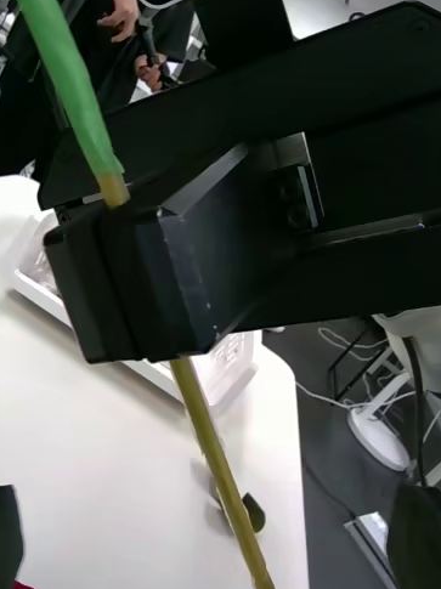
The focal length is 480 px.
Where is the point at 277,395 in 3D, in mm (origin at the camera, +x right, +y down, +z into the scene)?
(106, 188, 910)

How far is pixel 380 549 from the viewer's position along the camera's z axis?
6.655 ft

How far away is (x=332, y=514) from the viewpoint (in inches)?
85.78

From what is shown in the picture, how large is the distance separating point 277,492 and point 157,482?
20.3 centimetres

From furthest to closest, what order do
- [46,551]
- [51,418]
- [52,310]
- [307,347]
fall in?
1. [307,347]
2. [52,310]
3. [51,418]
4. [46,551]

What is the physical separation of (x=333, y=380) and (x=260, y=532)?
9.703ft

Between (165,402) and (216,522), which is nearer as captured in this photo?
(216,522)

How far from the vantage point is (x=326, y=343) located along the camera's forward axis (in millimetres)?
4076

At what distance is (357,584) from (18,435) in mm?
1874

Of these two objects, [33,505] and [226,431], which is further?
[226,431]

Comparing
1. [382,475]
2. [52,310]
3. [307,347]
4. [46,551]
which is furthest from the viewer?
[307,347]

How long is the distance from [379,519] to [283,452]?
68.24 inches

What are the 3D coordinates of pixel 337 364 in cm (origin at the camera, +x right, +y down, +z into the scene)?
(88.1, 52.9, 367.8)

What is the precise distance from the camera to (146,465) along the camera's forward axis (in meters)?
0.550

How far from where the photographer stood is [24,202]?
89.9 cm

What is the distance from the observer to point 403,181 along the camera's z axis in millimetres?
113

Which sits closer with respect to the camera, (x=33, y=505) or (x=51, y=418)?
(x=33, y=505)

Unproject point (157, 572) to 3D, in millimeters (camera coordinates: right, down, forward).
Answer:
(-58, 255, 450)

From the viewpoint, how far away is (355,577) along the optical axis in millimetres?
1927

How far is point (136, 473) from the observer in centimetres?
53.2

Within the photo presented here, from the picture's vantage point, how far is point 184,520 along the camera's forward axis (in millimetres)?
520

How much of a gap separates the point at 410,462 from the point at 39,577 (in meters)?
3.034

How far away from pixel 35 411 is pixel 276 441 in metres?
0.401
